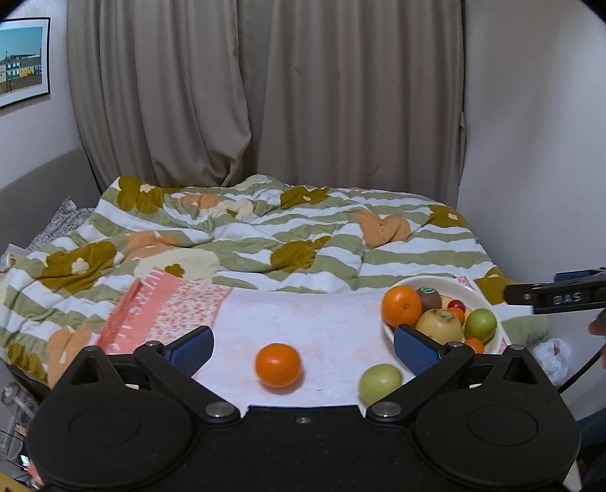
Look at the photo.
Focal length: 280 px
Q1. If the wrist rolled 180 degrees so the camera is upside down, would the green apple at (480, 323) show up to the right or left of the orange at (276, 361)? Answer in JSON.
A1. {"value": "left"}

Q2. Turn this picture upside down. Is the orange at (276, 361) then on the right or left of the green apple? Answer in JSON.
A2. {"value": "right"}

